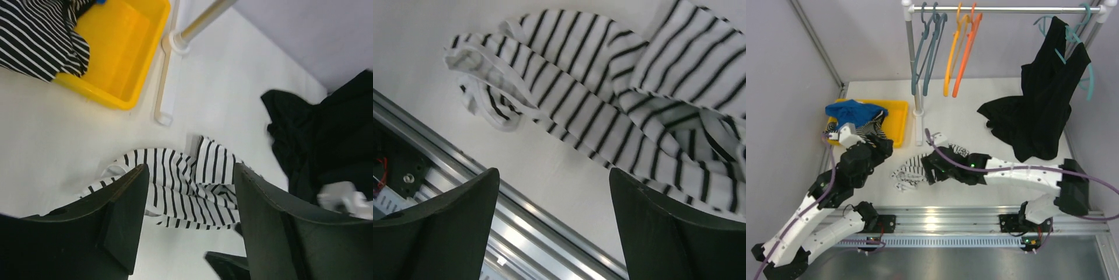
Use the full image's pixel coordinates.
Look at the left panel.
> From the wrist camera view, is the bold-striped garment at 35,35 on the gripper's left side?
Yes
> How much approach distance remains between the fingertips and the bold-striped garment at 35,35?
16.7 centimeters
